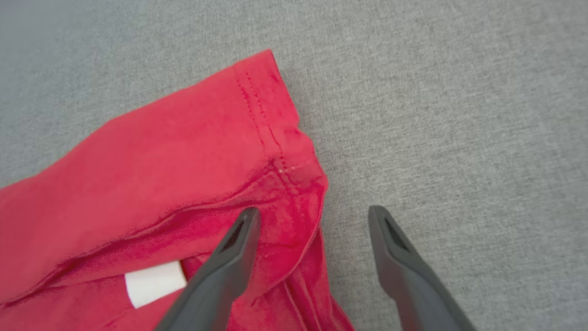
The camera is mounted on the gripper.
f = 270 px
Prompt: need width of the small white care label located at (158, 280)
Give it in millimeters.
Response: Roughly 14 mm.

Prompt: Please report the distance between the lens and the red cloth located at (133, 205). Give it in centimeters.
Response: Roughly 10.9 cm.

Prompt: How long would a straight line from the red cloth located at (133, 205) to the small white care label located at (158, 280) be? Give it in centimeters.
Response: Roughly 3.5 cm.

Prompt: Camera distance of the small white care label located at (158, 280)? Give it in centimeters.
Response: Roughly 11.8 cm.

